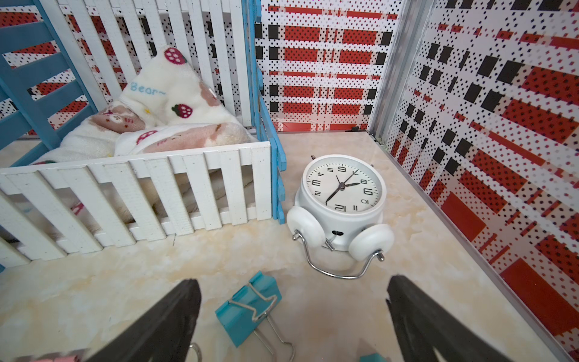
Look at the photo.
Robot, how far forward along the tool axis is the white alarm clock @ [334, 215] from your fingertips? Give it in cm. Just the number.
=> 11.3
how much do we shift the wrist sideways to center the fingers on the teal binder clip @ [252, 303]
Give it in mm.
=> 34 left
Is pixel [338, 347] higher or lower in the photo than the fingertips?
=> Lower.
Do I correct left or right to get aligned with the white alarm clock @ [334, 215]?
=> right
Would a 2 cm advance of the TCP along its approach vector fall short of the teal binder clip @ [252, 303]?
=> Yes.
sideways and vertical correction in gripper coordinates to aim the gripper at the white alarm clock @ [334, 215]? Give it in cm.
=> 4.4 right, then 4.1 down
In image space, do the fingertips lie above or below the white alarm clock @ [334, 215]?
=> Below.
